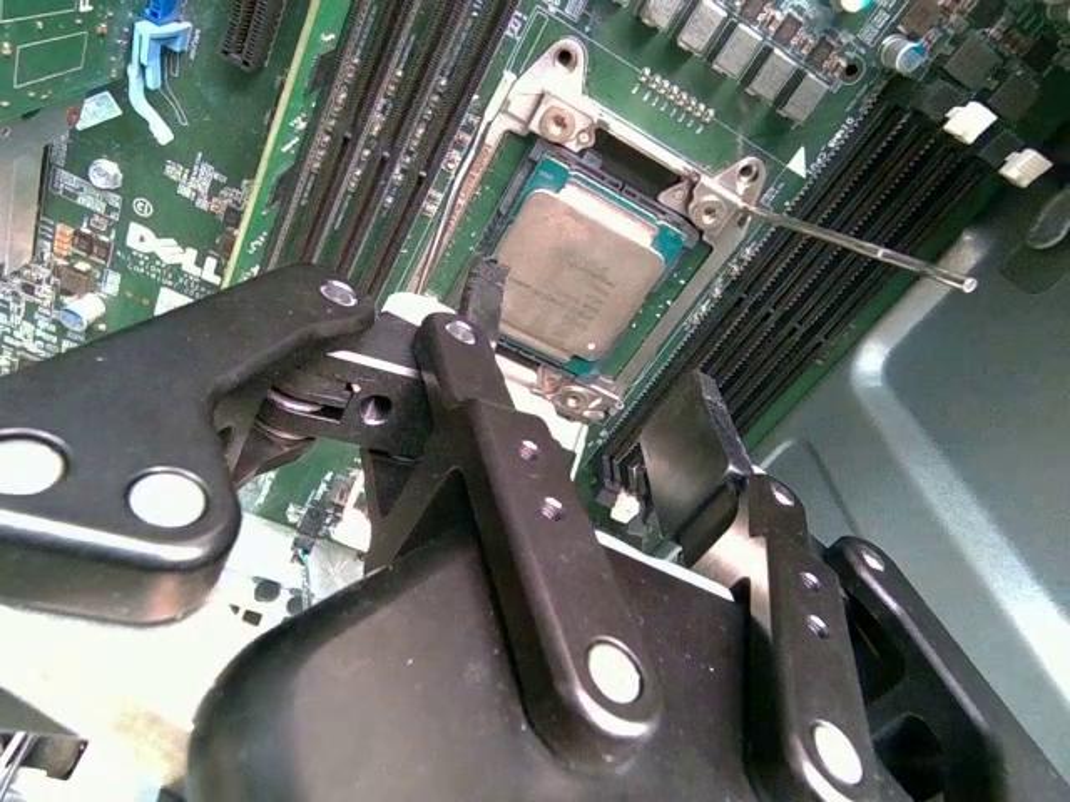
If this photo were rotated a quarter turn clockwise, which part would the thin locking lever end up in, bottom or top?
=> bottom
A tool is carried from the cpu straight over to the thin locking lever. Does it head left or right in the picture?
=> right
